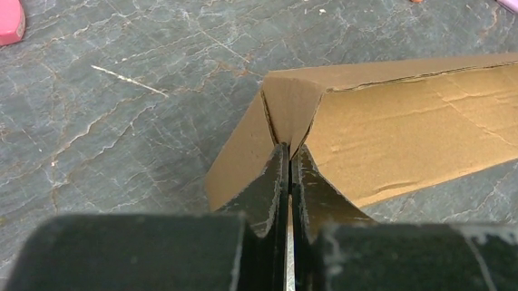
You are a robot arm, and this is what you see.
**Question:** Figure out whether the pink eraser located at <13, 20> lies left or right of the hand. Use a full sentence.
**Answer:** With the gripper as reference, the pink eraser located at <13, 20> sits to the left.

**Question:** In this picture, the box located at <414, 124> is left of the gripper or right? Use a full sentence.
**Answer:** In this image, the box located at <414, 124> sits on the gripper's right.

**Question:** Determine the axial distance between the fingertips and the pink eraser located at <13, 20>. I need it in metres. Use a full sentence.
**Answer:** Along where the gripper points, the separation between its tips and the pink eraser located at <13, 20> is 0.147 metres.

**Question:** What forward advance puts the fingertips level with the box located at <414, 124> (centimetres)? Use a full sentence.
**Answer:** Measured along the approach axis, the fingertips are short of the box located at <414, 124> by 3.1 centimetres.

